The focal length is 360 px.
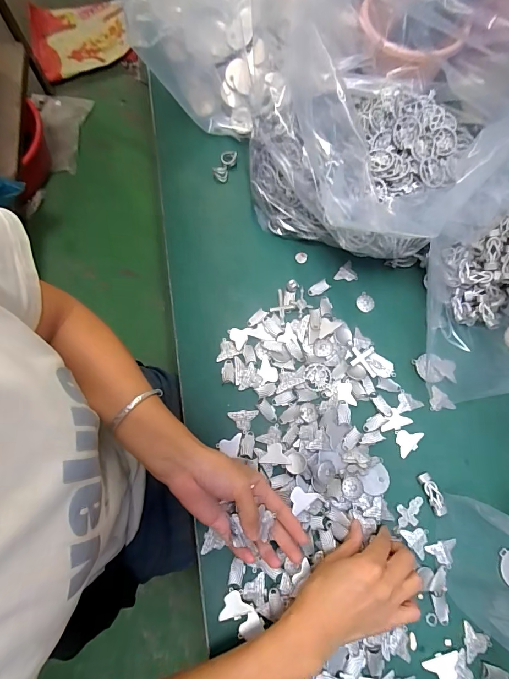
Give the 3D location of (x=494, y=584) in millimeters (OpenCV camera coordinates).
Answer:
(255, 261, 363)

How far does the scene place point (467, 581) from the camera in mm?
363

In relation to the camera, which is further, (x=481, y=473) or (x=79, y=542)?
(x=481, y=473)

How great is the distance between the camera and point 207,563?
0.365 m

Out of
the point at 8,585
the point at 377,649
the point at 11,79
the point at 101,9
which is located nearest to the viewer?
the point at 8,585

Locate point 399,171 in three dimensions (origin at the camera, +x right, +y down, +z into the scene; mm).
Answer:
(169, -192, 440)

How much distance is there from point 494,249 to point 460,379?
15.8 centimetres

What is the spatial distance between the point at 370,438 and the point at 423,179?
306 millimetres

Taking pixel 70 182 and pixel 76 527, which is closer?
pixel 76 527

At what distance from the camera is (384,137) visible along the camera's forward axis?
0.449 m

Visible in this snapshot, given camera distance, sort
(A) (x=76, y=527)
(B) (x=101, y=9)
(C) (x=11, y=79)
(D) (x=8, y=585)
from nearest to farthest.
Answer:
(D) (x=8, y=585), (A) (x=76, y=527), (C) (x=11, y=79), (B) (x=101, y=9)

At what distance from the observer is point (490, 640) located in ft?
1.125

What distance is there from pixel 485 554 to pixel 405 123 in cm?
49.4

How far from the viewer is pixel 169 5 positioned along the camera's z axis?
0.580 metres

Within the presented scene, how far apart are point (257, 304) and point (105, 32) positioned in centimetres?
171.3

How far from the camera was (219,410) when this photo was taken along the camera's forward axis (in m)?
0.424

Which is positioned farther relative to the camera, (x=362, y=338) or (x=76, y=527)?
(x=362, y=338)

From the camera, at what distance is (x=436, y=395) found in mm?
436

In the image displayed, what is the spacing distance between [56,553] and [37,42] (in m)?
2.118

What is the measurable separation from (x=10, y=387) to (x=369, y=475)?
13.89 inches

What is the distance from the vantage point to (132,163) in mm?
1498

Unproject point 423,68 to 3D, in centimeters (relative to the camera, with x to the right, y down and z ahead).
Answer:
(20.5, -32.4, 47.0)

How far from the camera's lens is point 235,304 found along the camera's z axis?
0.473 meters
